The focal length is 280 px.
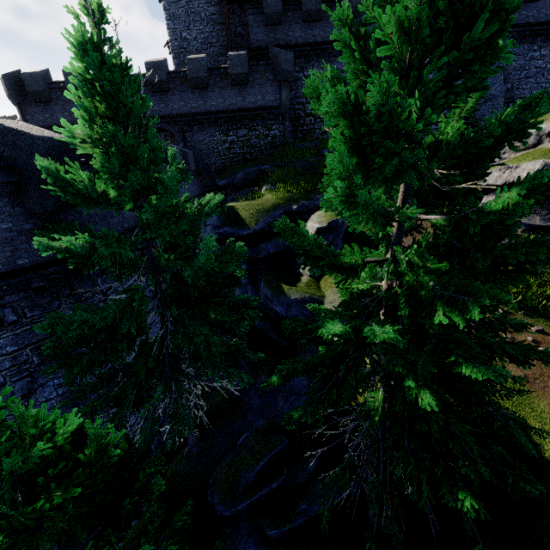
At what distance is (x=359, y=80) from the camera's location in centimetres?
397

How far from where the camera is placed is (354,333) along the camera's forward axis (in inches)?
156

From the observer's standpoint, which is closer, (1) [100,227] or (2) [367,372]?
(2) [367,372]

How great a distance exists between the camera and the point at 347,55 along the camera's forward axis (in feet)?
12.4

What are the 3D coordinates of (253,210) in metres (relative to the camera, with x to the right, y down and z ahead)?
(-1.16, -3.56, 15.09)

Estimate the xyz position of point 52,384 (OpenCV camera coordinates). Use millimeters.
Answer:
(-6753, 3331, 8359)

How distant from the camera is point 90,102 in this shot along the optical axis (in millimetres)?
5848

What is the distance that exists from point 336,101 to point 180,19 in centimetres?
2944

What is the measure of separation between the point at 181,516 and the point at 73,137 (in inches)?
361

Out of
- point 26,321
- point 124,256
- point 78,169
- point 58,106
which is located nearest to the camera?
point 124,256

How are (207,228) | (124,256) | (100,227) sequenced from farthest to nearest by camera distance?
1. (207,228)
2. (100,227)
3. (124,256)

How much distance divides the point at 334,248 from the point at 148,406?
384 inches

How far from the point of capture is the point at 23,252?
730 centimetres

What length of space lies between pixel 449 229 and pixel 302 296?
8990 mm

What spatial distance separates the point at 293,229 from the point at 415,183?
85.9 inches

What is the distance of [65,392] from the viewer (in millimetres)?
8477

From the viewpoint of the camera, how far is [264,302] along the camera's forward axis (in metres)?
15.1

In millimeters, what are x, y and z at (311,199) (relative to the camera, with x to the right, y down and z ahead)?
(2216, -4563, 16688)

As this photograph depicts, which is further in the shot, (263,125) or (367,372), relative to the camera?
(263,125)

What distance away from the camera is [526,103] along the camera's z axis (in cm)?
386

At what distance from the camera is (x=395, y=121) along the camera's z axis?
3018 mm

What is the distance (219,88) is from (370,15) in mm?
21134

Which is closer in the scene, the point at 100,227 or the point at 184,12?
the point at 100,227
